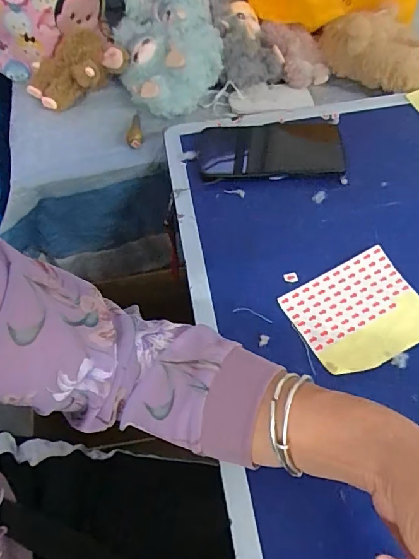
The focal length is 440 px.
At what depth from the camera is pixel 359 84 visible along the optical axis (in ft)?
1.967

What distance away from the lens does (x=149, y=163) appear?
54.8 centimetres

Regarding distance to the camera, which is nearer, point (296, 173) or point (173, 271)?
point (296, 173)

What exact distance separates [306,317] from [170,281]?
37.4 cm

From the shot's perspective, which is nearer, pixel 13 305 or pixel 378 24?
pixel 13 305

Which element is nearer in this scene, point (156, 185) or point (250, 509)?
point (250, 509)

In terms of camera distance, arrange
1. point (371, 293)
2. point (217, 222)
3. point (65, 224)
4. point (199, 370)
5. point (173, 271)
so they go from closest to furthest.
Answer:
point (199, 370)
point (371, 293)
point (217, 222)
point (65, 224)
point (173, 271)

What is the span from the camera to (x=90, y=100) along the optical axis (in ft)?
1.973

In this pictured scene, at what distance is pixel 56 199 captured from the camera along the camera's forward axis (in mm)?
564

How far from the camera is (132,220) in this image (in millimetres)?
612

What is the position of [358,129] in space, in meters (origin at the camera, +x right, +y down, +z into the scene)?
(0.182, -0.184, 0.539)

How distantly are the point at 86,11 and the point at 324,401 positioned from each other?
0.585 m

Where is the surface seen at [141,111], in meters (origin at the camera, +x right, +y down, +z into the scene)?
(-0.091, -0.222, 0.586)

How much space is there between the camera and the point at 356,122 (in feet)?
1.788

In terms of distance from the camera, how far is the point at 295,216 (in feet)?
1.548

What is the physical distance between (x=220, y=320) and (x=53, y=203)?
297 mm

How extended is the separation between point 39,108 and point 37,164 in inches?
3.59

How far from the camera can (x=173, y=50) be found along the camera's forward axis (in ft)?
1.787

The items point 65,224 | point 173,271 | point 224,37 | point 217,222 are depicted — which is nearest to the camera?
point 217,222

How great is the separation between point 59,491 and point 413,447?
380 millimetres

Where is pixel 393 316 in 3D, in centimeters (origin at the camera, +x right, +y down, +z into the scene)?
(17.2, 3.5, 41.3)

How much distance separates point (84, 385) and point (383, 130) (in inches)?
17.47

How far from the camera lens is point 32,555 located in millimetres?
419
